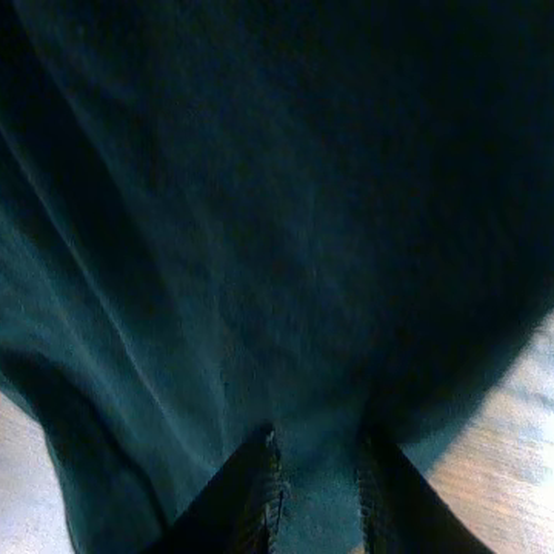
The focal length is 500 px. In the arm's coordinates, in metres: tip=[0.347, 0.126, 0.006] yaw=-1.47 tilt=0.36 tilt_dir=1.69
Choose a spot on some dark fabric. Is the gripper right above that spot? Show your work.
Dark fabric: at (226, 216)
Where the gripper would land: (337, 418)
Error right in the image: about -0.025 m
Error up in the image: about 0.041 m
Image right, in the arm's axes = (cos(yaw), sin(yaw)) = (cos(-1.47), sin(-1.47)) = (0.101, -0.995)
Image up, in the arm's axes = (-sin(yaw), cos(yaw)) = (0.995, 0.101)
Move = error right * image right + error up * image up = -0.025 * (0.101, -0.995) + 0.041 * (0.995, 0.101) = (0.038, 0.029) m
New position = tip + move = (0.347, 0.126) + (0.038, 0.029) = (0.385, 0.155) m
Distance to move = sqrt(0.038^2 + 0.029^2) = 0.048 m
Lined up (within 0.02 m)? 0.048 >= 0.02, so no
